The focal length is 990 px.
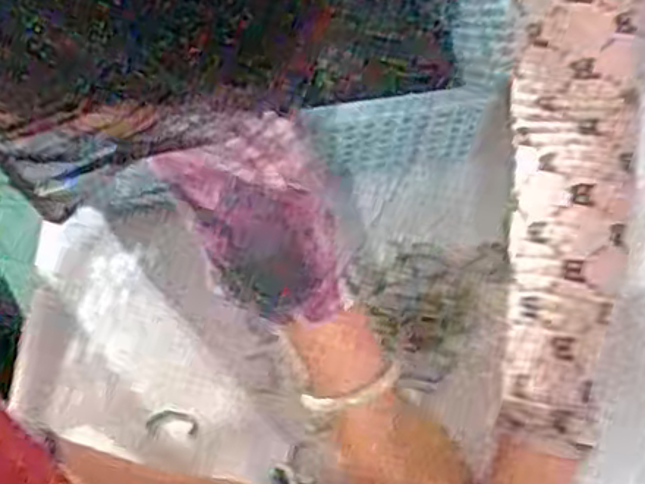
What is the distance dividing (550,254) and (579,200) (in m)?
0.034

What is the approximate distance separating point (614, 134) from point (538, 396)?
0.153 metres

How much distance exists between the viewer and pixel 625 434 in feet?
2.260

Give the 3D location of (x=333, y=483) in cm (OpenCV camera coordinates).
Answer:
(0.7, 16.4, 67.1)

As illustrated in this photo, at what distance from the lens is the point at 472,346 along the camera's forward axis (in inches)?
28.00

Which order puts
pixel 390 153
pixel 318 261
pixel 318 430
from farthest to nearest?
pixel 390 153 → pixel 318 430 → pixel 318 261

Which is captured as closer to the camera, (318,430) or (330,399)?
(330,399)

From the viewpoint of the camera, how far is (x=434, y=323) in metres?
0.731

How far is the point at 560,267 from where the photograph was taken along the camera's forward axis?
56.5 cm

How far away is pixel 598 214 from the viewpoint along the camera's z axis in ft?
1.846

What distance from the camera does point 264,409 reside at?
69.7 centimetres

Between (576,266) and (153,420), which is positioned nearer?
(576,266)

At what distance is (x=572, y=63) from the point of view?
0.570m

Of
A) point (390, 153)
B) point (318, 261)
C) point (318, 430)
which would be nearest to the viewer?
point (318, 261)

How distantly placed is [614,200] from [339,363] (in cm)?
17.7

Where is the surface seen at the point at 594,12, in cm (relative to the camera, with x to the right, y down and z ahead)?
(14.8, -12.5, 55.8)

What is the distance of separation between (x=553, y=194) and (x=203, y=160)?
0.201 metres

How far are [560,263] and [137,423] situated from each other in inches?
12.44

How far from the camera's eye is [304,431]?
2.253ft

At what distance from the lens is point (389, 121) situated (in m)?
0.723

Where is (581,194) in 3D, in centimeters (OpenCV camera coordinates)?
(14.4, -2.6, 56.6)

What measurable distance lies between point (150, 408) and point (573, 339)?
30.4 centimetres

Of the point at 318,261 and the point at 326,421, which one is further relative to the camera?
the point at 326,421
